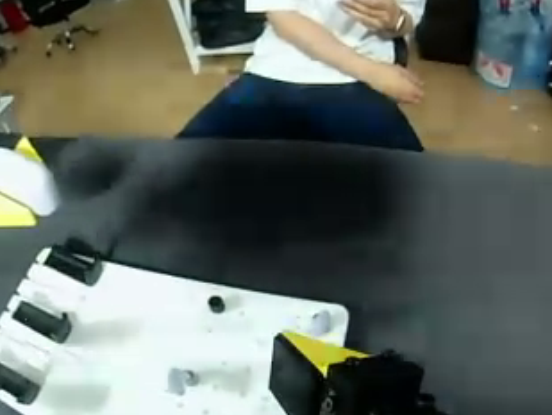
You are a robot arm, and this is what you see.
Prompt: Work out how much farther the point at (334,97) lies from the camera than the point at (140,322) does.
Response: 61.1 cm.

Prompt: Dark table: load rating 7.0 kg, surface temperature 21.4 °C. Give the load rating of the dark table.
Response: 7.0 kg

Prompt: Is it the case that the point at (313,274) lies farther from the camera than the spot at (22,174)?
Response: Yes.

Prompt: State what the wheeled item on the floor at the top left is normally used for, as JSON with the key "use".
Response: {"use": "sitting on"}

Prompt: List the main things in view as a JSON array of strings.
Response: ["dark table", "white board with black pieces", "small black cylinder", "seated person in a white shirt", "large clear water bottles", "office chair", "white shelf", "black and yellow gripper parts"]

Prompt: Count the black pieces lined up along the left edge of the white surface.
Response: There are three black pieces along the left edge.

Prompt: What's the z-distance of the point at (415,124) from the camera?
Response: 155.5 cm.

